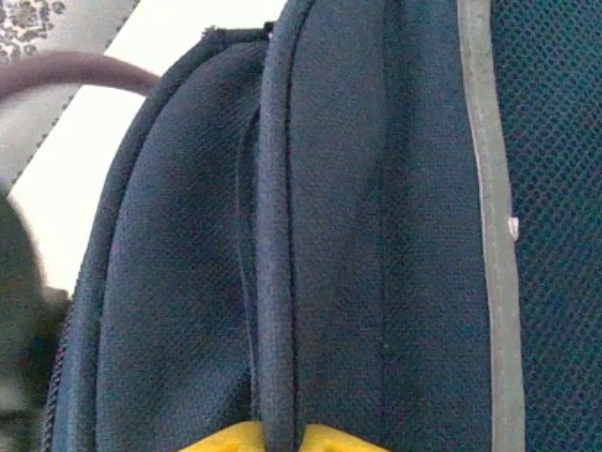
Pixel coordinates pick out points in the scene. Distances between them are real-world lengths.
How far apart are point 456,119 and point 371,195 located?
33 millimetres

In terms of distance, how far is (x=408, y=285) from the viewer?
5.25 inches

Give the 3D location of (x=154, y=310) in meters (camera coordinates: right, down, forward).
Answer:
(-0.029, 0.017, 0.113)

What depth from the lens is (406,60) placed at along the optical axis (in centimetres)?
14.9

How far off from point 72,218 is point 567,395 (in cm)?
52.2

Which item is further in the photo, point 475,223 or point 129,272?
point 475,223

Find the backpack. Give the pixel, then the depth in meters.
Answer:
[385, 173], 0.139 meters

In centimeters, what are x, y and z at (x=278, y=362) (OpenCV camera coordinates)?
(-0.4, 2.1, 8.9)

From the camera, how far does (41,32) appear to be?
0.653 meters

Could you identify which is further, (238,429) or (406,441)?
(406,441)

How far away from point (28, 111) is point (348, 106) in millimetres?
665

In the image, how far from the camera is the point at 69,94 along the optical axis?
0.700m

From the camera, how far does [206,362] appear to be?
113mm

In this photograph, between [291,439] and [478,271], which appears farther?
[478,271]

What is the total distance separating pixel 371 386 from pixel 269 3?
45.4 cm

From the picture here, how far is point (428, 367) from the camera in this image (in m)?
0.129

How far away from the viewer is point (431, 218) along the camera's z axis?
0.459 feet

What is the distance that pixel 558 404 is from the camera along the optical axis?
0.138m
